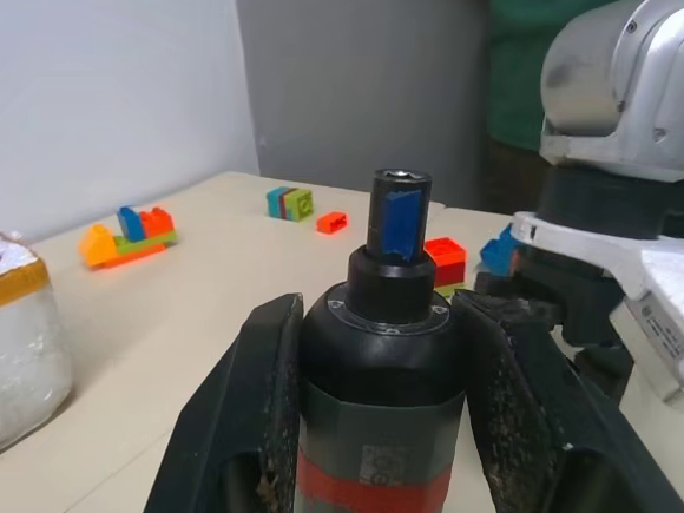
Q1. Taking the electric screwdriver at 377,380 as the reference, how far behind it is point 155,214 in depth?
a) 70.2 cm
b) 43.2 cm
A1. b)

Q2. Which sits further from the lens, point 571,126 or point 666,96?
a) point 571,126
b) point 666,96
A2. a)

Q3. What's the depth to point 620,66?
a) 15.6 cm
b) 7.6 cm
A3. a)

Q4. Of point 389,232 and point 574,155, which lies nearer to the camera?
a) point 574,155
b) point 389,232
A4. b)

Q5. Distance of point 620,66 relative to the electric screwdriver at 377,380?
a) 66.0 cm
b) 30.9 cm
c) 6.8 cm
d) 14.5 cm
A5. d)

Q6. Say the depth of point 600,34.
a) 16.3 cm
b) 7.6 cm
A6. a)

